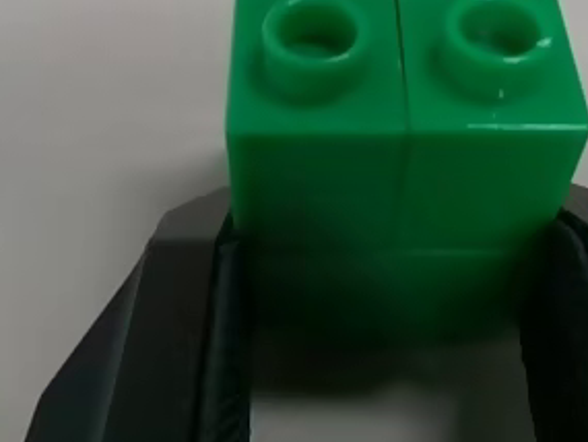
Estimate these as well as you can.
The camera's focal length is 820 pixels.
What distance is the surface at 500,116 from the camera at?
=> Around 7.2cm
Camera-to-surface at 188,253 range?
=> Around 7.9cm
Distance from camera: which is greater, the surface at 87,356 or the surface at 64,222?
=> The surface at 64,222
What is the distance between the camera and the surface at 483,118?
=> Around 7.2cm
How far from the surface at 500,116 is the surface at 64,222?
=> Around 6.1cm
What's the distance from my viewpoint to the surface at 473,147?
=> Around 7.3cm
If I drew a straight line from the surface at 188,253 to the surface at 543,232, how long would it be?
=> Around 3.6cm
